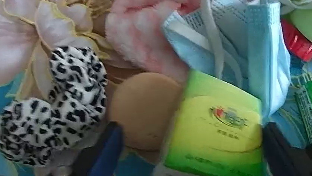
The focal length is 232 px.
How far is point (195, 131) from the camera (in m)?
0.096
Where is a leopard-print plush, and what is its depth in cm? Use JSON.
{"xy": [59, 107], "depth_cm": 10.9}
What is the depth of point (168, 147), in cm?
8.9
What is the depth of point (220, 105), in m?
0.109
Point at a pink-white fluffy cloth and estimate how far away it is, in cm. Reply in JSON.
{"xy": [153, 9], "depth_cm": 15.1}
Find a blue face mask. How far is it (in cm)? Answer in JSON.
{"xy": [250, 40], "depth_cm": 12.4}
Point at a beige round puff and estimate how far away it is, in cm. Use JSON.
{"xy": [142, 111], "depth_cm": 13.4}
